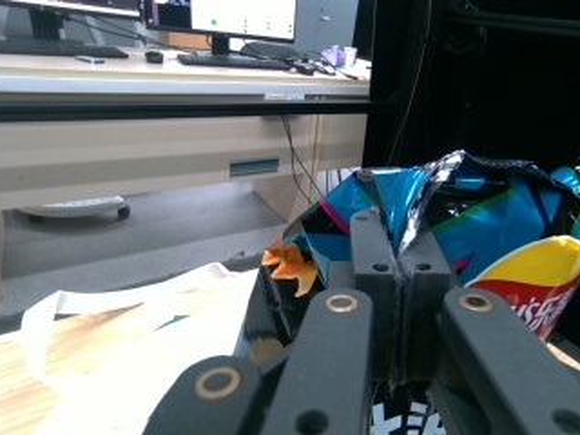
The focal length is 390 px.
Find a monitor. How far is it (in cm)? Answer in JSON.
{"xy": [258, 20], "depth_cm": 162.8}
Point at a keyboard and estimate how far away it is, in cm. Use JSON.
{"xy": [19, 46], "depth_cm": 125.2}
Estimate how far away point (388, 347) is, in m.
0.084
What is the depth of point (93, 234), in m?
1.672
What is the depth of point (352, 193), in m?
0.142
